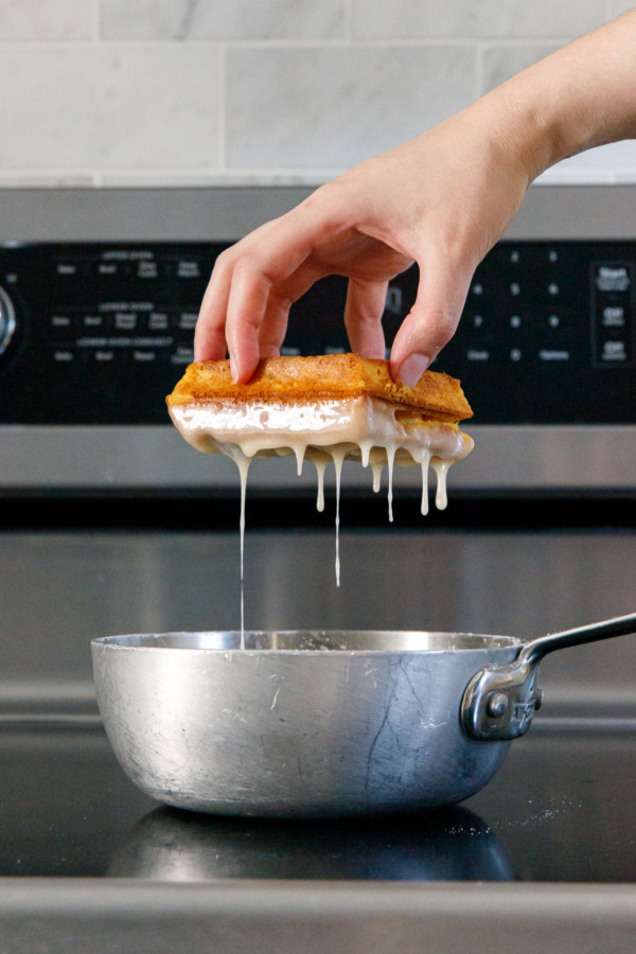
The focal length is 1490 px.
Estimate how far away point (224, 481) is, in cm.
71.4
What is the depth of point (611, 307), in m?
0.719
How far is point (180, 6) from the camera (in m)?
0.759
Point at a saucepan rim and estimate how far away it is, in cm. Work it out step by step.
Position in the image: (327, 649)
Opposite edges: (91, 642), (524, 642)
Size in the image = 524 - 91 = 433 px
Actual size: about 18.3 cm
Depth = focal length * actual size / size in the image = 1490 * 18.3 / 433 = 63.0 cm
